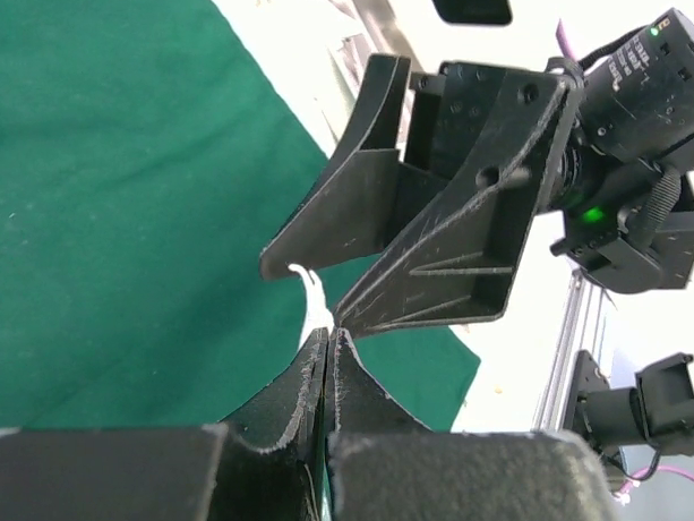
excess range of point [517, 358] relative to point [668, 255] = 0.230 m.
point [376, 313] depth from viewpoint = 0.166 m.
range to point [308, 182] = 0.360 m.
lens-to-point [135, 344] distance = 0.232 m.
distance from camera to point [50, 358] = 0.206 m.
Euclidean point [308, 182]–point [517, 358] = 0.311 m.
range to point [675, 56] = 0.188 m.
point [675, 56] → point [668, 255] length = 0.123 m.
